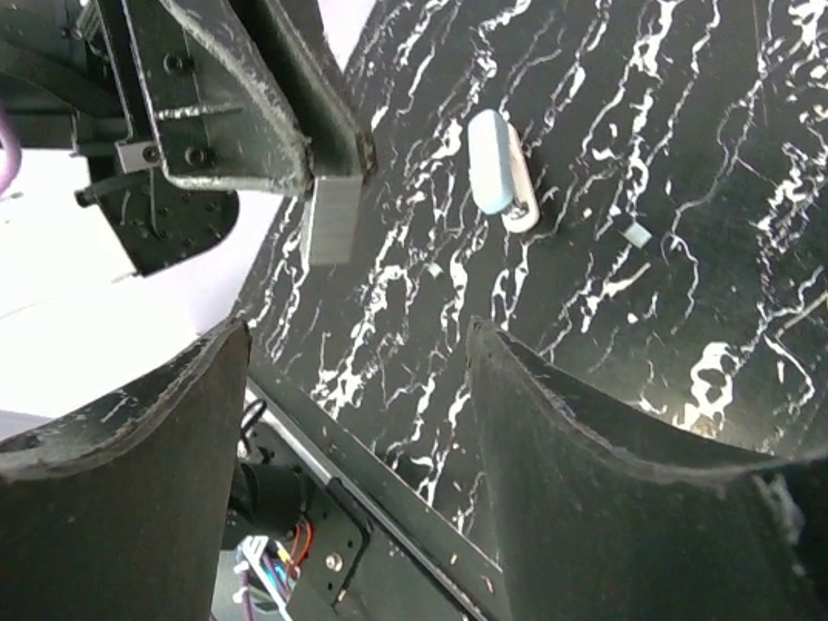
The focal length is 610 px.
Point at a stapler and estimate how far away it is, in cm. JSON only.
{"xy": [500, 167], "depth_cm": 46.5}
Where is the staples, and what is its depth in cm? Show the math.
Location: (330, 221)
Edges: (323, 266), (335, 176)
Apparent span = √((335 - 323)² + (266 - 176)²) = 91 px
Actual span ≈ 2.4 cm
Distance = focal length × actual span / apparent span = 610 × 2.4 / 91 = 16.1 cm
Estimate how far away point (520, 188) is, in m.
0.492
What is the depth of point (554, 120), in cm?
50.4
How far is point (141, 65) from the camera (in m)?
0.190
